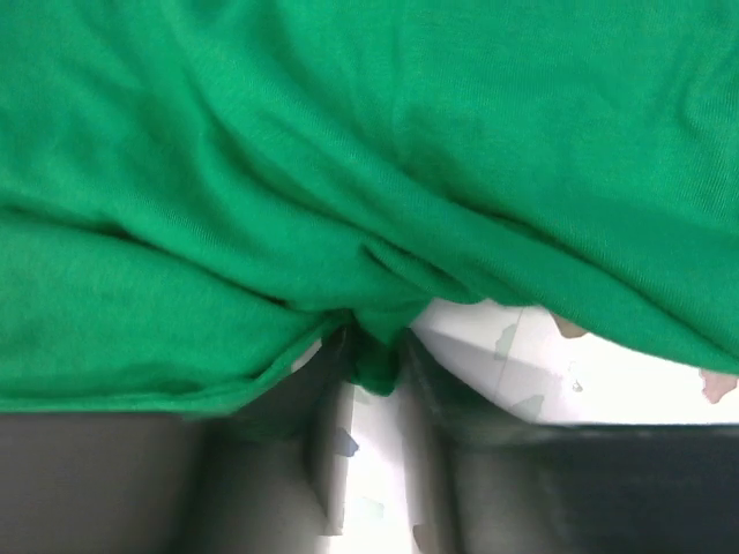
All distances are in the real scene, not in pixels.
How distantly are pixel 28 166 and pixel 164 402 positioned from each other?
8.3 centimetres

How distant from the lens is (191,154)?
0.131 metres

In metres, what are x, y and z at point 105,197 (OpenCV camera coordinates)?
(-0.078, -0.025, 0.128)

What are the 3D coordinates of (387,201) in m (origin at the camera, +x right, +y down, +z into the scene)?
(0.002, -0.020, 0.108)

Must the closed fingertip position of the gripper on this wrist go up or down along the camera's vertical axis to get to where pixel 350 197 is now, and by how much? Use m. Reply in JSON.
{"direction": "up", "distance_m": 0.039}

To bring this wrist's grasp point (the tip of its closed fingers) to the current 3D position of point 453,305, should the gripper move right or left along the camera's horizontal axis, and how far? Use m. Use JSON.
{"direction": "right", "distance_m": 0.025}

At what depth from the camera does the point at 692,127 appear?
0.104 meters

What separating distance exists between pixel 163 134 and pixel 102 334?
62 mm

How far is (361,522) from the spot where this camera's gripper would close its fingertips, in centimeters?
7.3

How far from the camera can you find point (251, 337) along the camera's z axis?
0.420 ft

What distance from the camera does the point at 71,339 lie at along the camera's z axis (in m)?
0.135

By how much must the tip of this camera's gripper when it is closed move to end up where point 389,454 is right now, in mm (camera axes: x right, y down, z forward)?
(5, 42, 11)

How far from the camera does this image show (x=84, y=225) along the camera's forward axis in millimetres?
134

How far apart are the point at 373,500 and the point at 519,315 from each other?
0.086 meters

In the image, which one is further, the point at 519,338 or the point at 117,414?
the point at 519,338

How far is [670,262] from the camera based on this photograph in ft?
0.333

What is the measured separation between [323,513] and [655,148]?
110 millimetres

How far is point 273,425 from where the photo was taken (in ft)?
0.233

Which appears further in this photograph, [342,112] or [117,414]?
[342,112]

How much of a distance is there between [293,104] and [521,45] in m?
0.055

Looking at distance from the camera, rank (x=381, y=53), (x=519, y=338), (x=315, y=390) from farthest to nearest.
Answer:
(x=519, y=338), (x=381, y=53), (x=315, y=390)

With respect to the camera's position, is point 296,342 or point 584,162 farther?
point 296,342

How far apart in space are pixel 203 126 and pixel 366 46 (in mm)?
52

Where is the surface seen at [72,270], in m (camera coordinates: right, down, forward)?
(-0.088, -0.004, 0.130)

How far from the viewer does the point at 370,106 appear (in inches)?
4.53

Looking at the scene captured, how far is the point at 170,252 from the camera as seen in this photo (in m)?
0.127

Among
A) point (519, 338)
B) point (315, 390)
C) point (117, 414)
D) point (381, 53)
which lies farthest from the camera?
point (519, 338)
